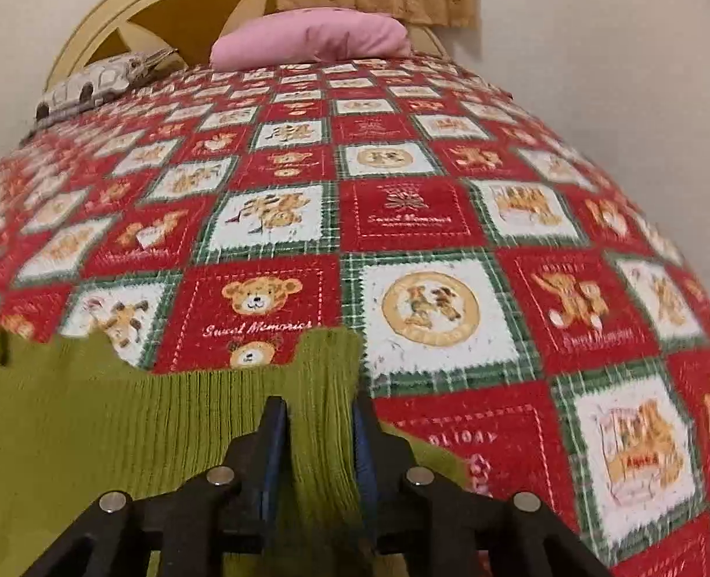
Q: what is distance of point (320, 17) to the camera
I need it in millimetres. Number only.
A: 738
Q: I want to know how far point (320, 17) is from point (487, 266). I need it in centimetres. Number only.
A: 89.2
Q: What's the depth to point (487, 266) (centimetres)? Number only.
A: 20.1
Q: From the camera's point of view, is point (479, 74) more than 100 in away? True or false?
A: False
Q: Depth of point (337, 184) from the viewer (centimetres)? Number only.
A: 27.4
